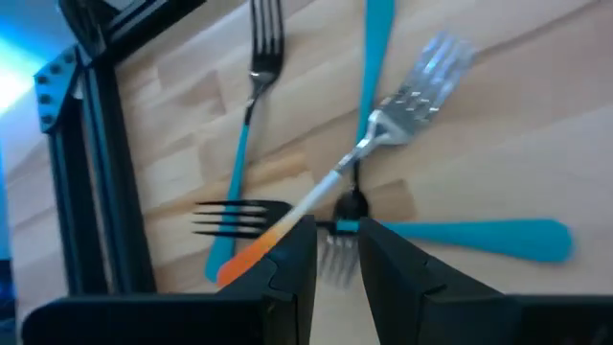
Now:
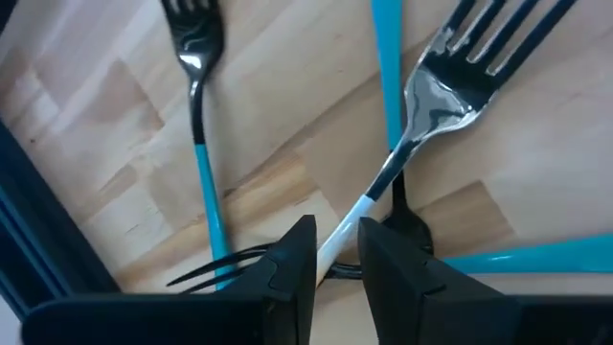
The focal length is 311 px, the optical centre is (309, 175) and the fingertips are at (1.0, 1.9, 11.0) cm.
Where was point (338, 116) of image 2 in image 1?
[331, 127]
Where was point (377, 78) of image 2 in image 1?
[357, 110]
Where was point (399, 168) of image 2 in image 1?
[357, 160]
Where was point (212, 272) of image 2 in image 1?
[222, 207]
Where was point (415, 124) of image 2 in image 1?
[371, 136]
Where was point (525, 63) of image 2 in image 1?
[438, 115]
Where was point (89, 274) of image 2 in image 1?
[130, 208]
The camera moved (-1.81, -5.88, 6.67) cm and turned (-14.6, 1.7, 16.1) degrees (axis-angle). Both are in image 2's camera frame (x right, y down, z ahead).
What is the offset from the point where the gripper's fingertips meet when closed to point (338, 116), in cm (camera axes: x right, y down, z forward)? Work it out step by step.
In image 1: (331, 127)
Lens distortion: small
Without the rotation = (331, 127) rotated by (14.6, -1.7, -16.1) degrees = (296, 38)
Parallax in y = 38 - 116 = -78 px
Pixels from centre = 38 - 175 = -137 px
Depth = (focal length * move down - pixels from centre * move ahead) / parallax = (311 * (-5.88) - (-137) * 6.67) / (-78) = (-1828.68 - (-913.79)) / (-78) = -914.89 / (-78) = 11.7 cm
Right of the camera = (x - centre x) * depth / focal length = (338 - 309) * 11.7 / 311 = 1.1 cm
Down from the camera = (y - centre y) * depth / focal length = (116 - 175) * 11.7 / 311 = -2.2 cm
Offset = (right, down, depth) - fingertips = (1.1, -2.2, 11.7) - (1.0, 1.9, 11.0) = (0.1, -4.1, 0.7) cm
Between the fingers? no
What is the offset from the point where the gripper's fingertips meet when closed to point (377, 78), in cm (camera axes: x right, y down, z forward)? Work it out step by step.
In image 1: (357, 110)
Lens distortion: small
Without the rotation = (357, 110) rotated by (14.6, -1.7, -16.1) degrees = (318, 11)
Parallax in y = 11 - 78 = -67 px
Pixels from centre = 11 - 175 = -164 px
Depth = (focal length * move down - pixels from centre * move ahead) / parallax = (311 * (-5.88) - (-164) * 6.67) / (-67) = (-1828.68 - (-1093.88)) / (-67) = -734.8 / (-67) = 11.0 cm
Right of the camera = (x - centre x) * depth / focal length = (377 - 309) * 11.0 / 311 = 2.4 cm
Down from the camera = (y - centre y) * depth / focal length = (78 - 175) * 11.0 / 311 = -3.4 cm
Offset = (right, down, depth) - fingertips = (2.4, -3.4, 11.0) - (1.0, 1.9, 11.0) = (1.4, -5.3, 0.0) cm
Between the fingers? no
